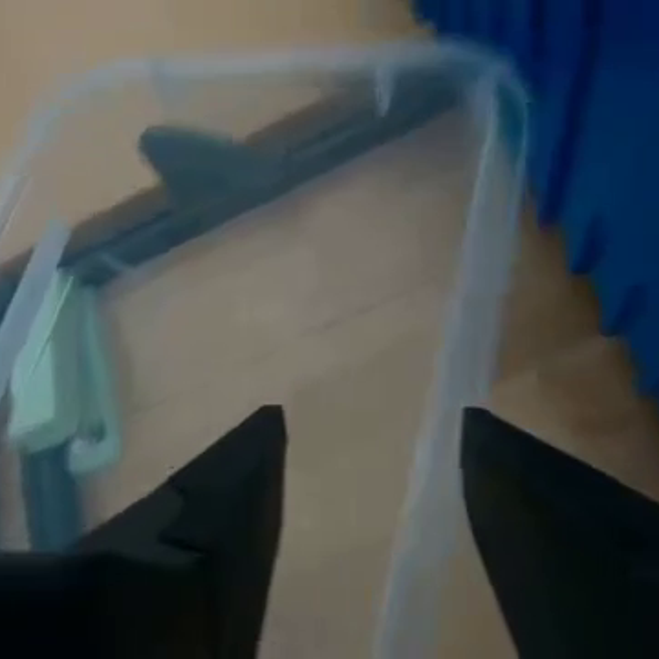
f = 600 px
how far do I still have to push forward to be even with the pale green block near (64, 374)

21.0 centimetres

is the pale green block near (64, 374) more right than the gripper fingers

No

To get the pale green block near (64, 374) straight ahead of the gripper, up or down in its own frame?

Down

